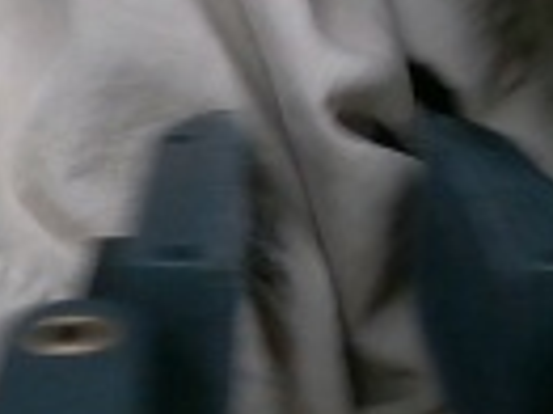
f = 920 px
Of the two, pixel column 491, row 293 and pixel column 365, row 95, the one nearest the camera is pixel column 491, row 293.
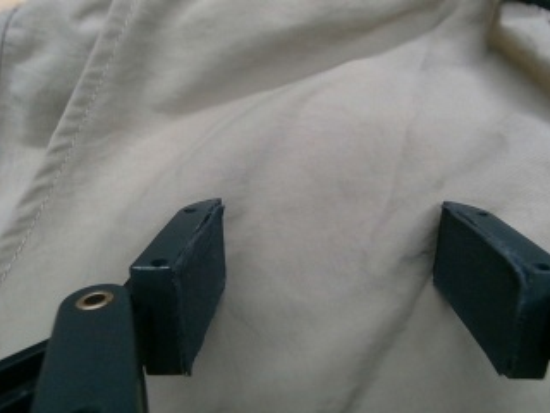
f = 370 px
Of the two, pixel column 327, row 348 and pixel column 55, row 155, the one nearest the camera is pixel column 327, row 348.
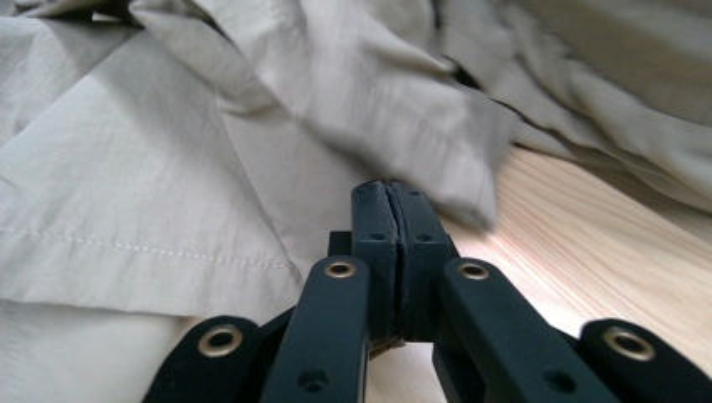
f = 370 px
Of the two, pixel column 504, row 299 and pixel column 593, row 294, the one nearest the camera is pixel column 504, row 299.
